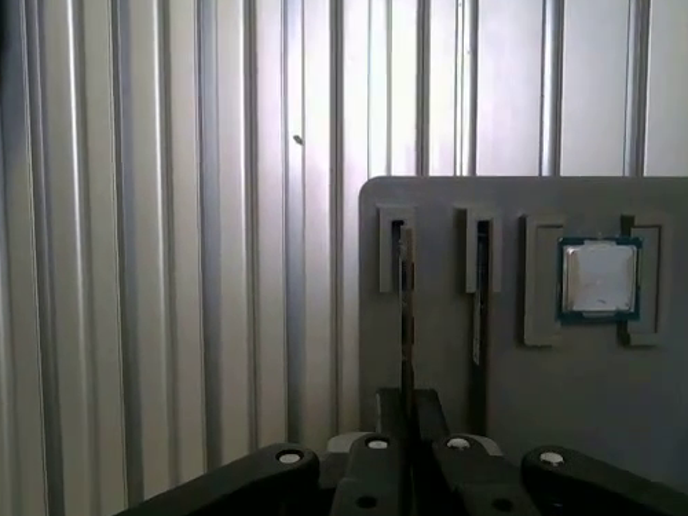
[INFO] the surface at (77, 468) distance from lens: 271 mm
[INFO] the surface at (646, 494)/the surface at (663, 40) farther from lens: The surface at (663, 40)
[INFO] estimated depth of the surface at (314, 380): 261 mm
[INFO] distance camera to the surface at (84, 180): 259 mm
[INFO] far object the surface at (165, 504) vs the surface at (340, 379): The surface at (340, 379)
